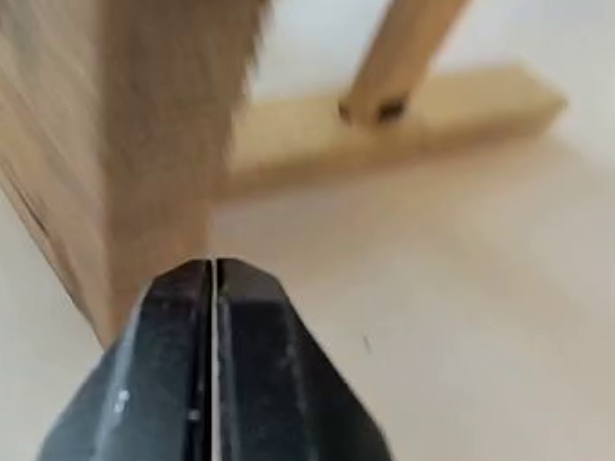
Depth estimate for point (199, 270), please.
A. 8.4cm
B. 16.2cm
A
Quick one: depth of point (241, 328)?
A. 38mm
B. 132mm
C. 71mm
C
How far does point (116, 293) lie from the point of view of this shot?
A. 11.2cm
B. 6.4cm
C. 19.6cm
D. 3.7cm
A
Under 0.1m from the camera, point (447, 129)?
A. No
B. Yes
A
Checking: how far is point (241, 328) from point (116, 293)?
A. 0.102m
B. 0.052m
B
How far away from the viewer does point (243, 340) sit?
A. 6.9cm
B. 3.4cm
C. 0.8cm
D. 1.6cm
A
